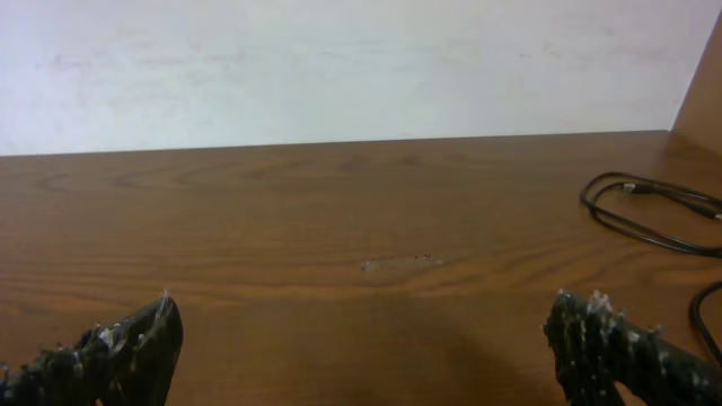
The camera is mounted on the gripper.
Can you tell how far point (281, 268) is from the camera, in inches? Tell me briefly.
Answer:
Point (281, 268) appears at a camera distance of 14.1 in.
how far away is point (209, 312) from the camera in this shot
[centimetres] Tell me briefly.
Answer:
The distance from the camera to point (209, 312) is 31.4 cm.
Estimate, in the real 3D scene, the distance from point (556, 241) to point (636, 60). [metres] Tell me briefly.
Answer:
As the crow flies, point (556, 241) to point (636, 60) is 0.391 m.
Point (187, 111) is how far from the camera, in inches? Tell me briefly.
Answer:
Seen from the camera, point (187, 111) lies at a depth of 22.8 in.
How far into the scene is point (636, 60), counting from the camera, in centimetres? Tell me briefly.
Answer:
Along the camera's viewing axis, point (636, 60) is 56.3 cm out.
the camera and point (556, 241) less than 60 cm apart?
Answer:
Yes
